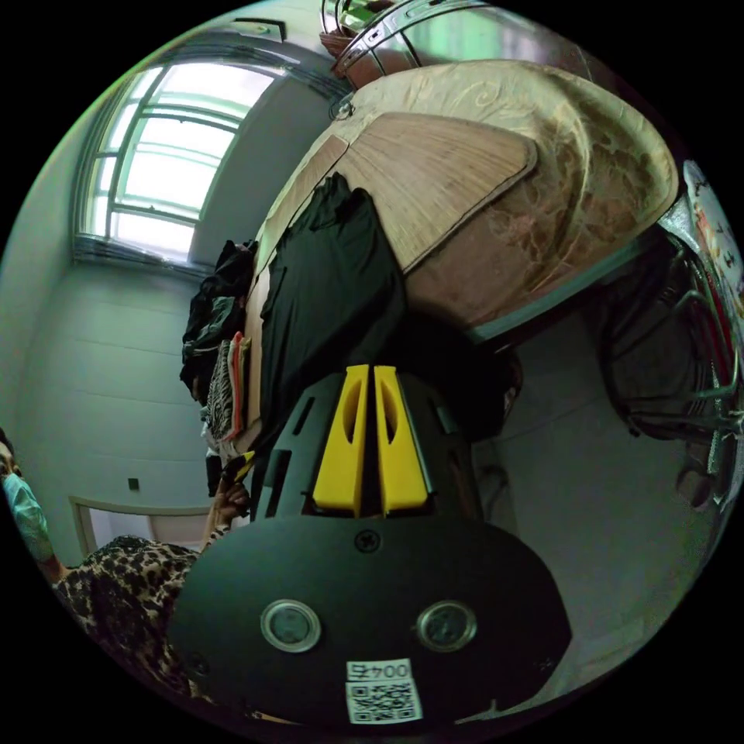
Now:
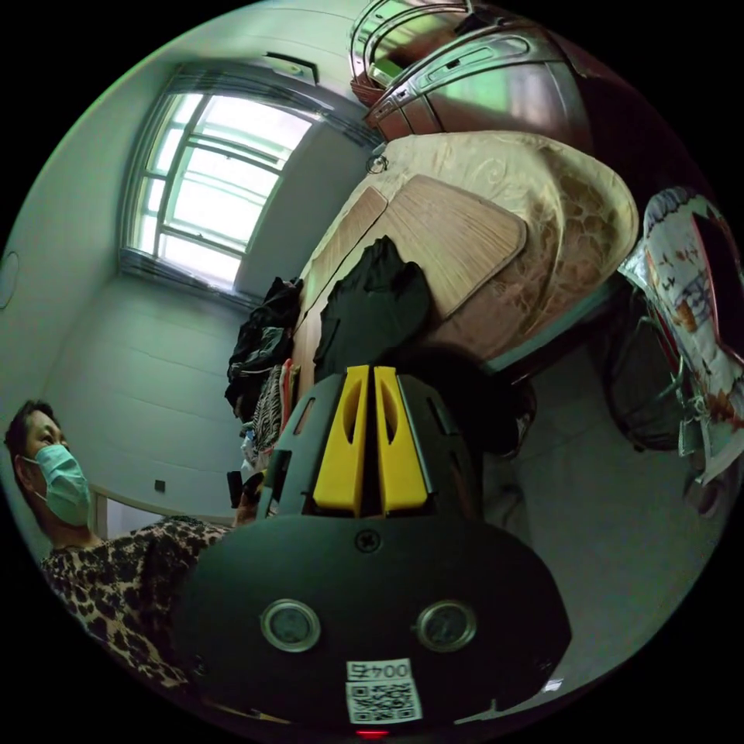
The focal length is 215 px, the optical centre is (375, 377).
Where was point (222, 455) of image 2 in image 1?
[188, 443]
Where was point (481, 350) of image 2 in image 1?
[468, 311]
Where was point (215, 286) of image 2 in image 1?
[168, 259]
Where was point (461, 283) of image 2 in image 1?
[441, 214]
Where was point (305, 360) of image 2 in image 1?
[255, 331]
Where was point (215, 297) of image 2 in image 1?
[169, 272]
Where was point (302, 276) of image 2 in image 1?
[257, 238]
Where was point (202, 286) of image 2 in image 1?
[155, 261]
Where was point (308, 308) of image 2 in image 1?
[260, 271]
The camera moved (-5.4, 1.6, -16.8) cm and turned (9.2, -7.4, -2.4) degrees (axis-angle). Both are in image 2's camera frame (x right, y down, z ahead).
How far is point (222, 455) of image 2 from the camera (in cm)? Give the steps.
In image 1: (188, 443)
Lens distortion: too large to triangulate
Depth ≈ 235.7 cm
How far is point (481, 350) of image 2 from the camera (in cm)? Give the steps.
In image 1: (468, 311)
Lens distortion: too large to triangulate
Depth ≈ 51.1 cm
